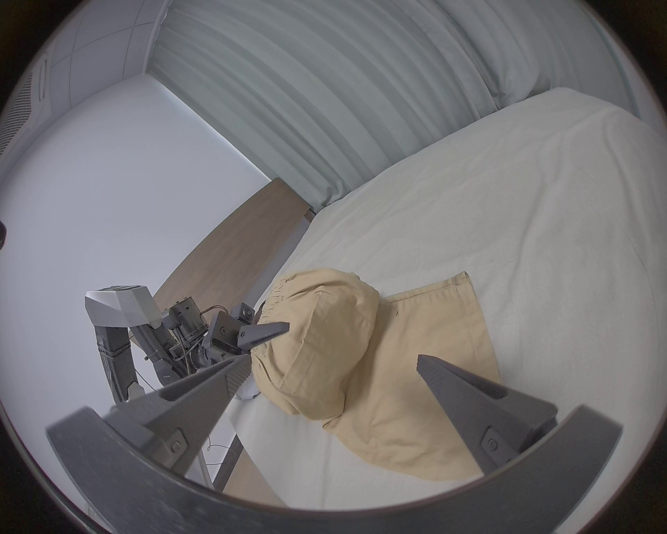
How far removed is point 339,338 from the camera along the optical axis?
0.720ft

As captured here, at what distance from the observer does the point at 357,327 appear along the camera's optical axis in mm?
240

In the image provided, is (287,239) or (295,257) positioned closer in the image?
(295,257)

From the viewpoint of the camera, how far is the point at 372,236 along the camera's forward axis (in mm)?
580

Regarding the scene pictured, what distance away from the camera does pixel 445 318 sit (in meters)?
0.224

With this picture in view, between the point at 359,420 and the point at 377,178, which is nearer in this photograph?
the point at 359,420

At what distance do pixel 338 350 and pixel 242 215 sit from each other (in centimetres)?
119.0

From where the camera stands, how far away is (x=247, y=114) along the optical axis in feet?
3.290

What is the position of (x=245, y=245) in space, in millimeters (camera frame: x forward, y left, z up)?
(1081, 558, 140)

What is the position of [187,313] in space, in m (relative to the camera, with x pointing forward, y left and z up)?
(0.237, 0.232, -0.072)

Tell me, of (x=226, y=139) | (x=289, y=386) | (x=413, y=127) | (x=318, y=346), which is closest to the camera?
(x=289, y=386)

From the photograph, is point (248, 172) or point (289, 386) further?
point (248, 172)

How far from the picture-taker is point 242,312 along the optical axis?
0.263 metres

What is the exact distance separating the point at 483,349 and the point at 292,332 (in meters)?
0.236

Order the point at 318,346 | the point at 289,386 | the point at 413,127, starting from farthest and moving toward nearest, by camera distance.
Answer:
the point at 413,127 > the point at 318,346 > the point at 289,386

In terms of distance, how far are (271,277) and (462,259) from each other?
107.3 cm

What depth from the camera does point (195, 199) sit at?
970 mm

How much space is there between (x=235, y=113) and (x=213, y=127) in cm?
27.9

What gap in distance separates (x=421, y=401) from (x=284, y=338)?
18.6cm

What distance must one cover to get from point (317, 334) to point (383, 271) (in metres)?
0.270

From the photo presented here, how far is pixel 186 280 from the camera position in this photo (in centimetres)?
81.4

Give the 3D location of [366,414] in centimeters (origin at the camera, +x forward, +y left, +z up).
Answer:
(20.2, -4.7, -20.0)

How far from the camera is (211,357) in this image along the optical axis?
213mm
